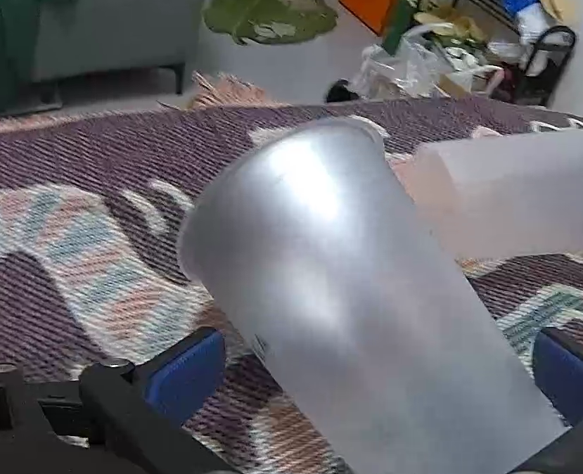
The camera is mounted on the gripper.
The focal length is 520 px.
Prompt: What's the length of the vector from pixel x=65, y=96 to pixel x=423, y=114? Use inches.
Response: roughly 53.1 inches

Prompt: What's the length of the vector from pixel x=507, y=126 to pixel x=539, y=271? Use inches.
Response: roughly 6.1 inches

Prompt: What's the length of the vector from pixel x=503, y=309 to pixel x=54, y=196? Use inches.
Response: roughly 8.8 inches

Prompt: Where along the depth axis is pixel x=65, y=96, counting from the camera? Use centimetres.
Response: I'd say 142.0 centimetres.

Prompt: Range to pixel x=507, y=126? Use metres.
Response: About 0.367 metres.

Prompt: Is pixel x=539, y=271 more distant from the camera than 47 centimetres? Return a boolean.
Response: false

